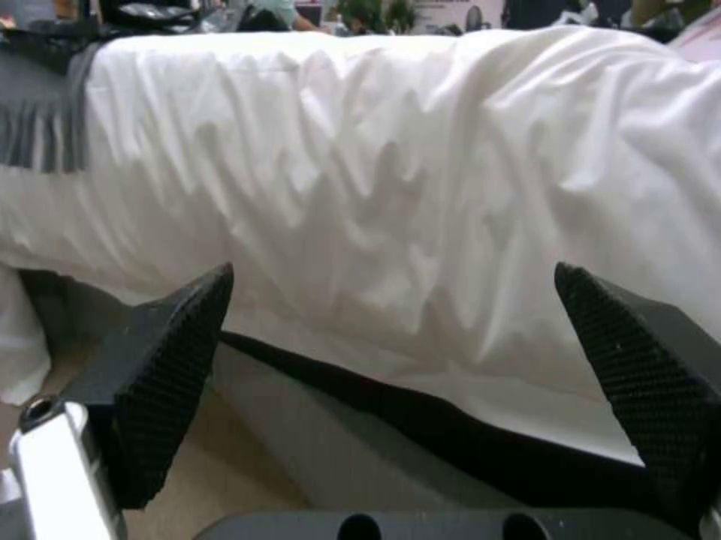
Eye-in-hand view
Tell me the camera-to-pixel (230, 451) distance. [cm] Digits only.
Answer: 70.3
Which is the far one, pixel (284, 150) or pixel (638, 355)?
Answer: pixel (284, 150)
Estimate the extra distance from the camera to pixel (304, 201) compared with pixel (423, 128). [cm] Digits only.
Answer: 5.9
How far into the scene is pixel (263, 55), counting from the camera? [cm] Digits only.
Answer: 41.8
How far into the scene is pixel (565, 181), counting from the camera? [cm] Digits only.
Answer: 29.5
